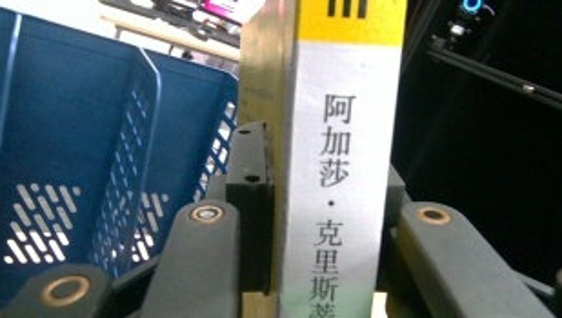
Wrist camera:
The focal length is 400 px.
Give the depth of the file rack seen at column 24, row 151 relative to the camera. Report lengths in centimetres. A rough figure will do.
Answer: ~31 cm
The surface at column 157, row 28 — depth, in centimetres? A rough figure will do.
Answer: ~165 cm
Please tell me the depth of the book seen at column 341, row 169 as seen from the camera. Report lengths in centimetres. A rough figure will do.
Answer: ~7 cm
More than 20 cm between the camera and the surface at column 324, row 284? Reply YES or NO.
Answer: NO
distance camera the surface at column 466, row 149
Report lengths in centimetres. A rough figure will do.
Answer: ~141 cm
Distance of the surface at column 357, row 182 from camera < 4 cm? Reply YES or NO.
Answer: NO
